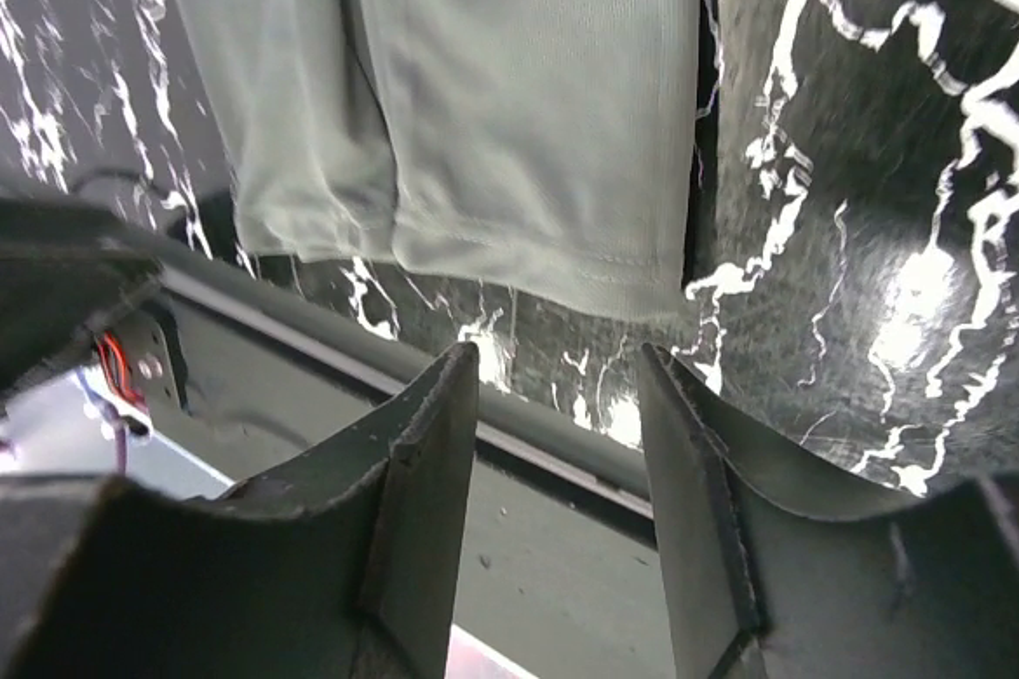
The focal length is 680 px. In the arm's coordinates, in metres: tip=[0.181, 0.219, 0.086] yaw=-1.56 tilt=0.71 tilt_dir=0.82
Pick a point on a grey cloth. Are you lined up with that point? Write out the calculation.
Grey cloth: at (443, 33)
Going straight down, the gripper lands at: (695, 245)
Offset right in the picture ≈ -0.092 m
Offset up in the picture ≈ 0.060 m
Picture right, in the arm's axes = (cos(yaw), sin(yaw)) = (cos(-1.56), sin(-1.56)) = (0.011, -1.000)
Picture up, in the arm's axes = (-sin(yaw), cos(yaw)) = (1.000, 0.011)
Move = offset right · picture right + offset up · picture up = -0.092 · (0.011, -1.000) + 0.060 · (1.000, 0.011) = (0.059, 0.093) m
Goal = tip + move = (0.181, 0.219) + (0.059, 0.093) = (0.240, 0.312) m
Length of the move = √(0.059² + 0.093²) = 0.110 m
Lined up (within 0.02 m)? 0.110 ≥ 0.02, so no
